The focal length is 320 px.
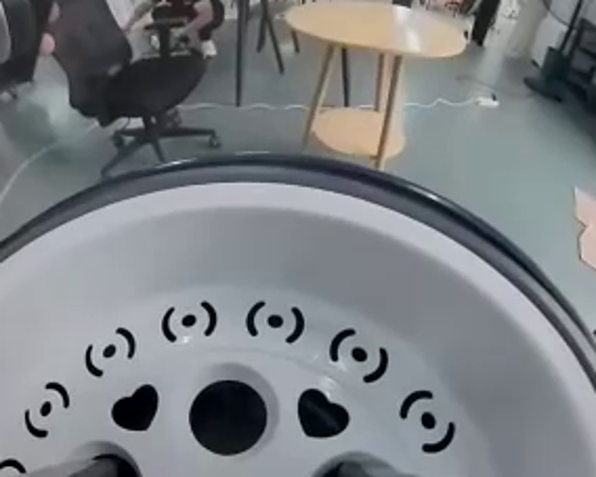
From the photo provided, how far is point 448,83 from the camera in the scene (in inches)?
125.90

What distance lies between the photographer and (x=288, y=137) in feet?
7.657

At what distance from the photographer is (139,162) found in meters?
2.057

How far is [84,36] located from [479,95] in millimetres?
3368

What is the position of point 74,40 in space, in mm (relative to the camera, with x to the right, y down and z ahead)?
(-1179, -1214, 1472)

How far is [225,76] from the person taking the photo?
3.006m

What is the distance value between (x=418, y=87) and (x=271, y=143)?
1.715m

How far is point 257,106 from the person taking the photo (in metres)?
2.609

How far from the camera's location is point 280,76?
9.836 ft

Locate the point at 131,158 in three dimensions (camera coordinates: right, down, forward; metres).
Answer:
(-1.120, -0.599, 2.038)

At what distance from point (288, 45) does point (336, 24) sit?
2.676 meters

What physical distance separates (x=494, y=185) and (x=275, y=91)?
6.089ft

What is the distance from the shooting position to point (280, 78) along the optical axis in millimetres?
2970

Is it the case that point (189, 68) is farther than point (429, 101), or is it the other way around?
point (429, 101)

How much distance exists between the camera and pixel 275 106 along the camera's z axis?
2.620 metres

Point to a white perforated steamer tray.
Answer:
(240, 293)
